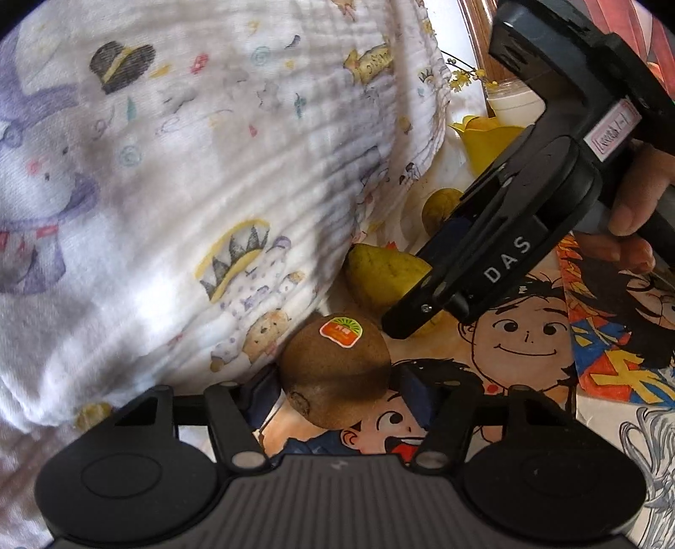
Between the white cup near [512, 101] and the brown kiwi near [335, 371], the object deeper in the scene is the white cup.
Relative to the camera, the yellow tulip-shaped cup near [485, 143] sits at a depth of 0.326 m.
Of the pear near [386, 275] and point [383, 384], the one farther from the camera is the pear near [386, 275].
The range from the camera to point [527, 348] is 0.167 m.
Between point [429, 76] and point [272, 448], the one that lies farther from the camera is point [429, 76].
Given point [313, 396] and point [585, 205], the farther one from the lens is point [313, 396].
